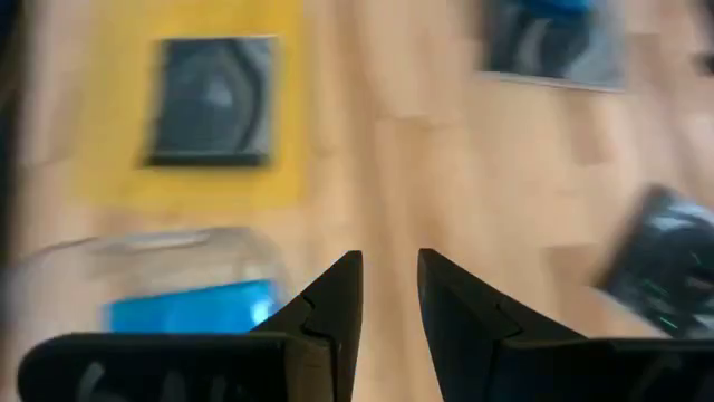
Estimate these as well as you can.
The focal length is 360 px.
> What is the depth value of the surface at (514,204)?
0.340 m
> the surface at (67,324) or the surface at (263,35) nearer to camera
the surface at (67,324)
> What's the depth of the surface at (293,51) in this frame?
0.376 m
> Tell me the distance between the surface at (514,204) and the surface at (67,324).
0.417 m
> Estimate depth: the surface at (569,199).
0.341 m
